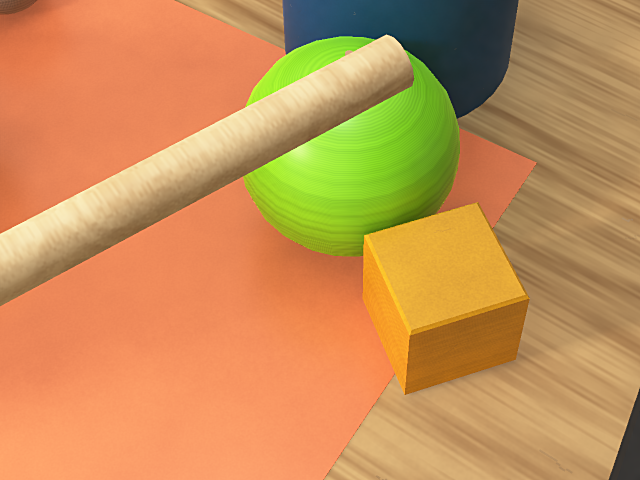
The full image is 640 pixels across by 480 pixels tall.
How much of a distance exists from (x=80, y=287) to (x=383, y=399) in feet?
0.370

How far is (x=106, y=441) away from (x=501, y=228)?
15.6cm

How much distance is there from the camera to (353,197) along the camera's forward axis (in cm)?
37.7

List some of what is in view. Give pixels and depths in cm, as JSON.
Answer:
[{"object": "cube", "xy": [443, 297], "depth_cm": 36.7}]

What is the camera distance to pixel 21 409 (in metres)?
0.392

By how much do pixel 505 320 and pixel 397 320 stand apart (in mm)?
34

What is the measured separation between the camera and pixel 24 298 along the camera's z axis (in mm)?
417

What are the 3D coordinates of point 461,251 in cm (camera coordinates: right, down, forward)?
(4.4, 0.4, 37.7)

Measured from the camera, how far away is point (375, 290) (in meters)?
0.389

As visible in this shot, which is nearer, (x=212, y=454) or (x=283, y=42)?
(x=212, y=454)

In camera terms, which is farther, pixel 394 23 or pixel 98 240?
pixel 394 23

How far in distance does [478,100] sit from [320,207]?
0.110m

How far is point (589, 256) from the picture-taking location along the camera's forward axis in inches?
16.67

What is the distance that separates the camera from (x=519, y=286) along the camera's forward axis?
36.9 cm

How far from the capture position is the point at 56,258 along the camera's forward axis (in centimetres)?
18.4

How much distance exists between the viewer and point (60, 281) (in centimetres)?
42.1

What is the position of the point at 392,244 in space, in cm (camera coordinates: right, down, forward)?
(2.3, 0.1, 37.9)

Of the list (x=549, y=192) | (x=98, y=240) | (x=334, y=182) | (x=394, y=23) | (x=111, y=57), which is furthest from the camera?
(x=111, y=57)
